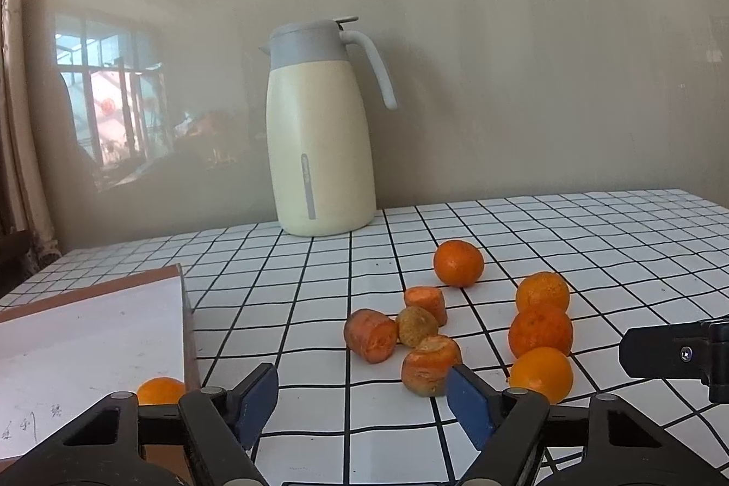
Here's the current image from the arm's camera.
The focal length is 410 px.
To guide a person at the camera from the orange located at x=458, y=262 to the cream vacuum jug, do I say go right or left?
A) left
B) right
A
To pan the camera from the orange located at x=458, y=262 toward the cream vacuum jug, which way should it not turn, left or right?
A) left
B) right
B
